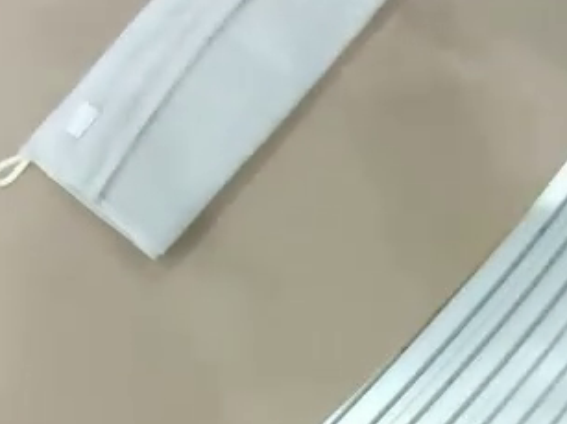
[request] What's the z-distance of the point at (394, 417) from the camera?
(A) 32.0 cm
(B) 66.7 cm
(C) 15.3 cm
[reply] B
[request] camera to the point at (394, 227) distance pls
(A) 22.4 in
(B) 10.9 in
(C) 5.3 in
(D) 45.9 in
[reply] A
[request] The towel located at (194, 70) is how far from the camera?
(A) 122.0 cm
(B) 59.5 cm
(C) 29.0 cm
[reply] B
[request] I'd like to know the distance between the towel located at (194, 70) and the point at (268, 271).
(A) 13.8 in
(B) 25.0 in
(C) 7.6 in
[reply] C
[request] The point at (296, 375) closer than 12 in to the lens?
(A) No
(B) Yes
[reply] A
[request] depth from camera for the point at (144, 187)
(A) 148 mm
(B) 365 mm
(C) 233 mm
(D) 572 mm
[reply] D
